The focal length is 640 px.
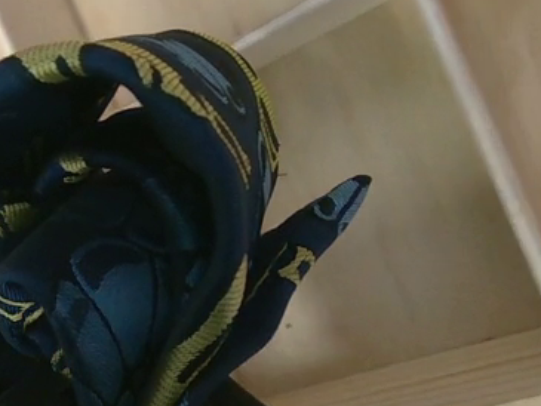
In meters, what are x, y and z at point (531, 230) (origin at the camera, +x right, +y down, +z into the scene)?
(0.063, 0.007, 0.175)

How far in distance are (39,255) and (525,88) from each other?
0.509ft

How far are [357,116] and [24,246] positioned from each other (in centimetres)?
14.1

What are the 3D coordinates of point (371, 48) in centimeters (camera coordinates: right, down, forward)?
(2.9, -4.6, 20.6)

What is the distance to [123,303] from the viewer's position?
0.09 meters

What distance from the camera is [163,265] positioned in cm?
9.0

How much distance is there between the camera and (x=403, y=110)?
206mm

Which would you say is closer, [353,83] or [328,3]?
[328,3]

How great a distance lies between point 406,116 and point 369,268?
0.05 m

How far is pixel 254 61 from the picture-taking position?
0.21m

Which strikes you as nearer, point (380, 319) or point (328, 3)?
point (328, 3)

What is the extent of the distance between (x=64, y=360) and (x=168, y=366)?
0.01 meters

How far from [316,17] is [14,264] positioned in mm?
133

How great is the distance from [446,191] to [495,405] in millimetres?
66

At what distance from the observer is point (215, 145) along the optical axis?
8.3 centimetres

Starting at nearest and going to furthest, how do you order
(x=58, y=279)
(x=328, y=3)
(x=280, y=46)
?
1. (x=58, y=279)
2. (x=328, y=3)
3. (x=280, y=46)

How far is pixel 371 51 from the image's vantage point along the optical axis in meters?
0.21

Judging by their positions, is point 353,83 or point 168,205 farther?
point 353,83

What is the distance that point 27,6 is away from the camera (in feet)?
0.69

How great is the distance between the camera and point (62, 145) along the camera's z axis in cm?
9.6

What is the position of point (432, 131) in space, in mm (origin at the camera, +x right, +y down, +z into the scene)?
(46, -21, 205)

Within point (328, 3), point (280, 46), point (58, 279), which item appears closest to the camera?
point (58, 279)

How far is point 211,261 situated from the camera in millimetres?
87
